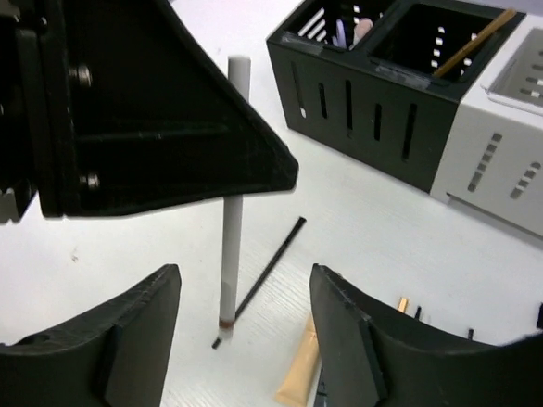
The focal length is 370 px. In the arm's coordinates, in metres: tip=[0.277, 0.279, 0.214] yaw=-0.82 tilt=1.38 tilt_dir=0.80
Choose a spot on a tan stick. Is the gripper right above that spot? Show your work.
Tan stick: at (473, 42)
Going straight down, the gripper lands at: (304, 354)
Error right in the picture ≈ 0.171 m
Error up in the picture ≈ 0.219 m
Picture right, in the arm's axes = (cos(yaw), sin(yaw)) = (cos(-0.82), sin(-0.82)) = (0.682, -0.731)
Picture up, in the arm's axes = (-sin(yaw), cos(yaw)) = (0.731, 0.682)
Move = error right × picture right + error up × picture up = 0.171 × (0.682, -0.731) + 0.219 × (0.731, 0.682) = (0.277, 0.024) m
Target = tip + move = (0.277, 0.279) + (0.277, 0.024) = (0.554, 0.303) m
Distance to move = √(0.277² + 0.024²) = 0.278 m
Lined up (within 0.02 m)? 0.278 ≥ 0.02, so no
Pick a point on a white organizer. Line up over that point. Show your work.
White organizer: at (497, 149)
Going straight down, the gripper lands at: (304, 354)
Error right in the picture ≈ 0.166 m
Error up in the picture ≈ 0.125 m
Picture right, in the arm's axes = (cos(yaw), sin(yaw)) = (cos(-0.82), sin(-0.82)) = (0.682, -0.731)
Picture up, in the arm's axes = (-sin(yaw), cos(yaw)) = (0.731, 0.682)
Move = error right × picture right + error up × picture up = 0.166 × (0.682, -0.731) + 0.125 × (0.731, 0.682) = (0.205, -0.036) m
Target = tip + move = (0.277, 0.279) + (0.205, -0.036) = (0.482, 0.243) m
Distance to move = √(0.205² + (-0.036)²) = 0.208 m
Lined up already (within 0.02 m)? 0.208 ≥ 0.02, so no
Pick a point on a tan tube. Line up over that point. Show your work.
Tan tube: at (297, 375)
Going straight down, the gripper lands at: (304, 354)
Error right in the picture ≈ -0.006 m
Error up in the picture ≈ -0.017 m
Picture right, in the arm's axes = (cos(yaw), sin(yaw)) = (cos(-0.82), sin(-0.82)) = (0.682, -0.731)
Picture up, in the arm's axes = (-sin(yaw), cos(yaw)) = (0.731, 0.682)
Move = error right × picture right + error up × picture up = -0.006 × (0.682, -0.731) + (-0.017) × (0.731, 0.682) = (-0.017, -0.007) m
Target = tip + move = (0.277, 0.279) + (-0.017, -0.007) = (0.260, 0.272) m
Distance to move = √((-0.017)² + (-0.007)²) = 0.018 m
Lined up already (within 0.02 m)? 0.018 < 0.02, so yes
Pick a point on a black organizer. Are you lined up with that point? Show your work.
Black organizer: at (367, 103)
Going straight down, the gripper lands at: (304, 354)
Error right in the picture ≈ 0.084 m
Error up in the picture ≈ 0.198 m
Picture right, in the arm's axes = (cos(yaw), sin(yaw)) = (cos(-0.82), sin(-0.82)) = (0.682, -0.731)
Picture up, in the arm's axes = (-sin(yaw), cos(yaw)) = (0.731, 0.682)
Move = error right × picture right + error up × picture up = 0.084 × (0.682, -0.731) + 0.198 × (0.731, 0.682) = (0.202, 0.074) m
Target = tip + move = (0.277, 0.279) + (0.202, 0.074) = (0.479, 0.353) m
Distance to move = √(0.202² + 0.074²) = 0.215 m
Lined up (within 0.02 m)? 0.215 ≥ 0.02, so no
